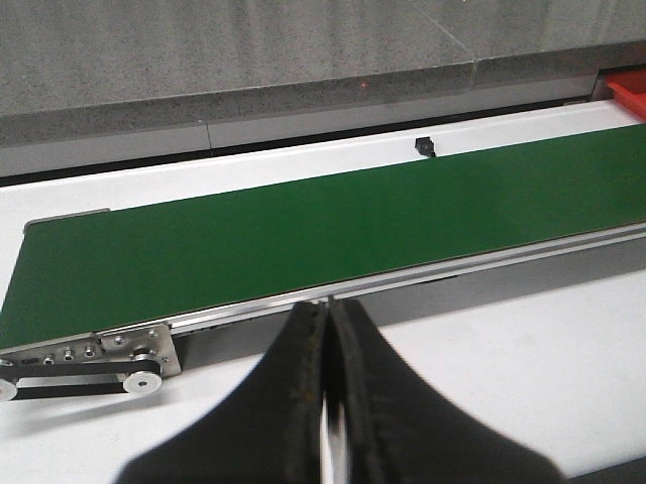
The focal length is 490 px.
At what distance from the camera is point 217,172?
648 mm

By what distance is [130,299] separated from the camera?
39.8cm

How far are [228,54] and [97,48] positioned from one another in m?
0.177

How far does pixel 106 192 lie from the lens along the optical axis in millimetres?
621

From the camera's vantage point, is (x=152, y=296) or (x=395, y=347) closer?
(x=152, y=296)

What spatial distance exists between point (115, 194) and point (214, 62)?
22.6cm

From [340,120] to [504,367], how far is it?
40.1cm

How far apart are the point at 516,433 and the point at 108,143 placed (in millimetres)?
558

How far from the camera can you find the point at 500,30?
29.50 inches

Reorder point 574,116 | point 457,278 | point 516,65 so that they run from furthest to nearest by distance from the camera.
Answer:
point 574,116
point 516,65
point 457,278

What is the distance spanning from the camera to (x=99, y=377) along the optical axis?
14.89 inches

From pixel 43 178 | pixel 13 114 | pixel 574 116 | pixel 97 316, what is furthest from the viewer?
pixel 574 116

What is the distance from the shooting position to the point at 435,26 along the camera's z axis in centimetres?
77.2

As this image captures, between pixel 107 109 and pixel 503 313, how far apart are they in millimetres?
501

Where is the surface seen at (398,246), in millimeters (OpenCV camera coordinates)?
(65, 24, 434)

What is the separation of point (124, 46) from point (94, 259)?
1.258 ft

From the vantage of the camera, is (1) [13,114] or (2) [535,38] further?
(2) [535,38]

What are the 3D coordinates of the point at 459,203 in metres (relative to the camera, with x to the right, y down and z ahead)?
(0.131, -0.016, 0.477)

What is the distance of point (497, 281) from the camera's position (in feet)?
1.611

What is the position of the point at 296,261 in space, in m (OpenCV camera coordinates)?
(-0.024, 0.036, 0.425)

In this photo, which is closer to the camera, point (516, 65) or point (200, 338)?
point (200, 338)

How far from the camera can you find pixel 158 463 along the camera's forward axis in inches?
2.29

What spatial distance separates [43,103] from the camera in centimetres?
59.9
